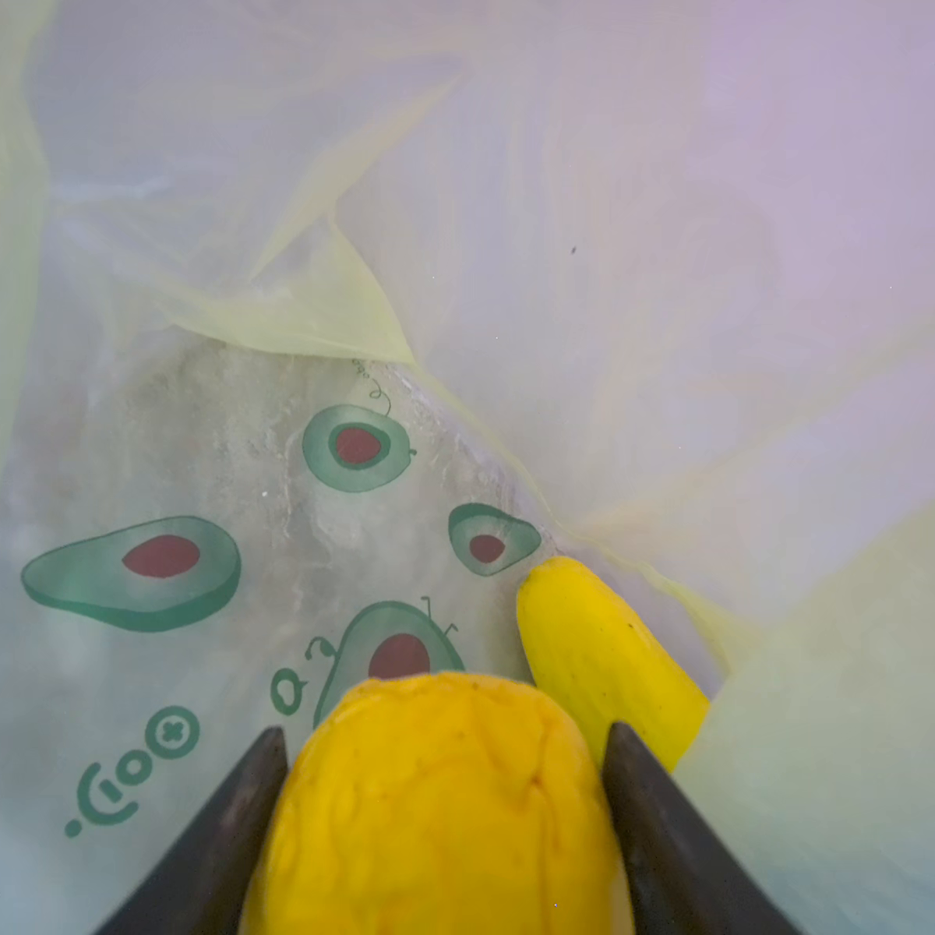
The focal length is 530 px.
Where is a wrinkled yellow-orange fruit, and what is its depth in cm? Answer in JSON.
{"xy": [439, 826], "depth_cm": 6.6}
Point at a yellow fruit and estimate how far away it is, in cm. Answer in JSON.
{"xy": [601, 664], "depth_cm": 19.6}
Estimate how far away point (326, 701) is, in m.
0.207
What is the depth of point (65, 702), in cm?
17.7
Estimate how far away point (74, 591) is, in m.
0.189
